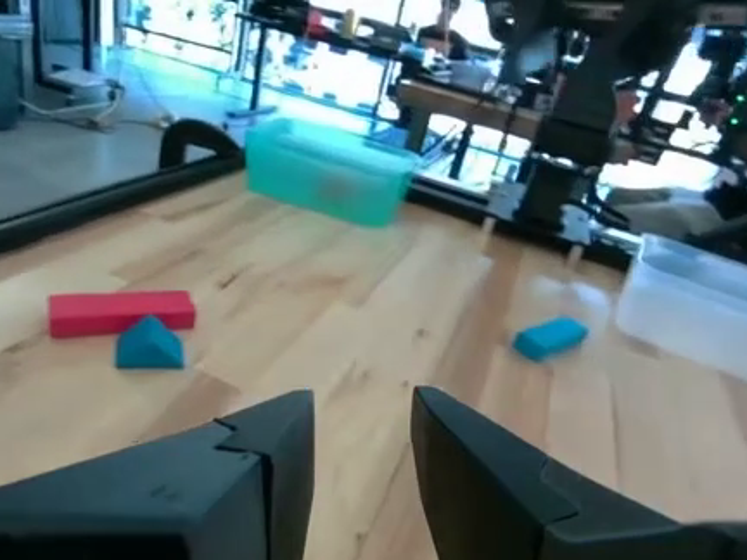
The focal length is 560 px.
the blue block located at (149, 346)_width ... 37mm.
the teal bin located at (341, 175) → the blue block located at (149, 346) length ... 341mm.
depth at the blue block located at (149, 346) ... 336mm.
